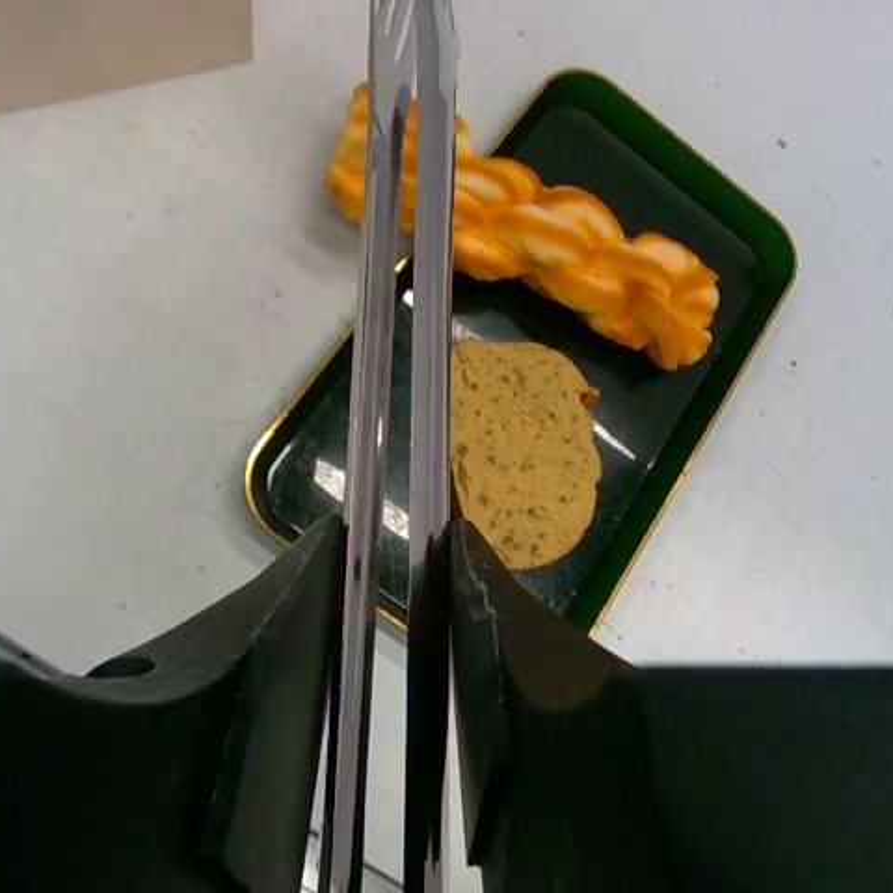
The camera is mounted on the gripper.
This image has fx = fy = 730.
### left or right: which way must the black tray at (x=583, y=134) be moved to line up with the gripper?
Left

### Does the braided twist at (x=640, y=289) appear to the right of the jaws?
Yes

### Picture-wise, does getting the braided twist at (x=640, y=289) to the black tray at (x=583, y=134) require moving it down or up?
Up

